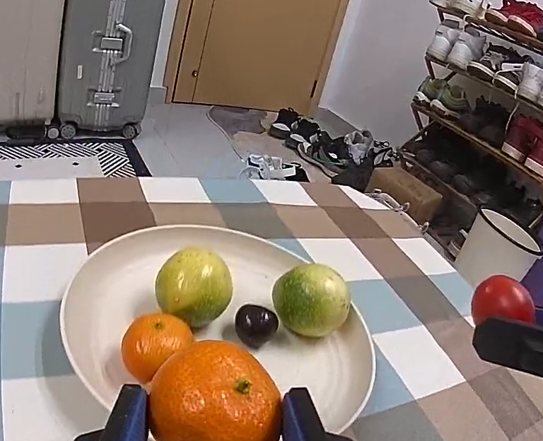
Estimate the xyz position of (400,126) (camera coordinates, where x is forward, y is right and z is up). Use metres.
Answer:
(2.375, 0.738, 0.549)

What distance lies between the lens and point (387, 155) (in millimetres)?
2141

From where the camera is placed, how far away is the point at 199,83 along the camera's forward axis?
2.490 meters

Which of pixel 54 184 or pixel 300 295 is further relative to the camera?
pixel 54 184

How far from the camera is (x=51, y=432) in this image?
8.08 inches

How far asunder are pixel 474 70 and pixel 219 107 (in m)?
1.576

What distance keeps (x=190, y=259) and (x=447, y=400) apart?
244mm

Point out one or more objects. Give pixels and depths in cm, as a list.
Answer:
- shoe rack (502, 75): 145.4 cm
- white bucket (505, 252): 126.8 cm
- orange tangerine (215, 418): 10.4 cm
- cream plate (339, 372): 30.8 cm

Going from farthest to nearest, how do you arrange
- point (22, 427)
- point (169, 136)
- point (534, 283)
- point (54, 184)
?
point (169, 136), point (534, 283), point (54, 184), point (22, 427)

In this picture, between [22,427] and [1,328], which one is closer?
[22,427]

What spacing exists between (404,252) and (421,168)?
1.476 m

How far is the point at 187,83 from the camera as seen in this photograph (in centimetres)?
245.9

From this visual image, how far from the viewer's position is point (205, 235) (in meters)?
0.379

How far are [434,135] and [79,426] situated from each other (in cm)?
198.6

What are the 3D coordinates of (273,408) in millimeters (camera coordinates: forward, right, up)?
(113, 1, -52)

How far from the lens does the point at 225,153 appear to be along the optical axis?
2017 mm

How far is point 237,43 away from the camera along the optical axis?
2452 mm

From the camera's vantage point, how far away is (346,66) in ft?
9.086
